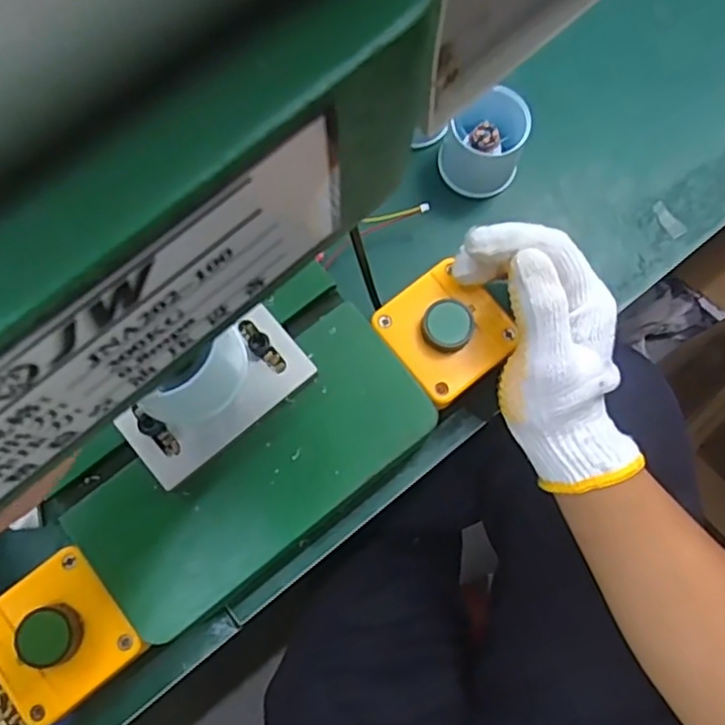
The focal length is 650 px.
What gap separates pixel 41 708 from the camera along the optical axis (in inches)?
12.64

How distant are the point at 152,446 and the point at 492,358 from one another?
7.49 inches

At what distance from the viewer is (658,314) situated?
3.909ft

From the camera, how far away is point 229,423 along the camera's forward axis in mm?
346

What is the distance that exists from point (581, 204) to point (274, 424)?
10.60 inches

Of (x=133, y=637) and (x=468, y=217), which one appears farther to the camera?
(x=468, y=217)

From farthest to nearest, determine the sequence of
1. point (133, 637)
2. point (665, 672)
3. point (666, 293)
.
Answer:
point (666, 293) → point (665, 672) → point (133, 637)

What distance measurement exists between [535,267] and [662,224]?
0.622 ft

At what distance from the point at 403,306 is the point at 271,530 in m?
0.145

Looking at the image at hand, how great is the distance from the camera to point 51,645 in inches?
12.55

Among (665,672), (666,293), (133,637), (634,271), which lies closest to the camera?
(133,637)

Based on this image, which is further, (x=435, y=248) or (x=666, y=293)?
(x=666, y=293)

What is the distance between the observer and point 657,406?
448 millimetres

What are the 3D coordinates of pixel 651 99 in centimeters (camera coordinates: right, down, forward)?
(21.8, -19.9, 48.9)

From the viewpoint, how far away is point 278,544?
0.335 m

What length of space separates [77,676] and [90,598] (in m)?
0.038

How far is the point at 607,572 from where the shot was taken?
393 mm

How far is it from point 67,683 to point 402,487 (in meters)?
0.207

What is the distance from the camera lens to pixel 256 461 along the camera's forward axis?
0.345m

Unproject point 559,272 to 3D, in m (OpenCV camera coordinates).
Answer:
(0.100, -0.046, 0.328)

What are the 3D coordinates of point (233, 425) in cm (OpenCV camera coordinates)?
(-6.8, 3.3, 34.6)

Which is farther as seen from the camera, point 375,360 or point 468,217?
point 468,217

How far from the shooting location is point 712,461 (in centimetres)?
68.4
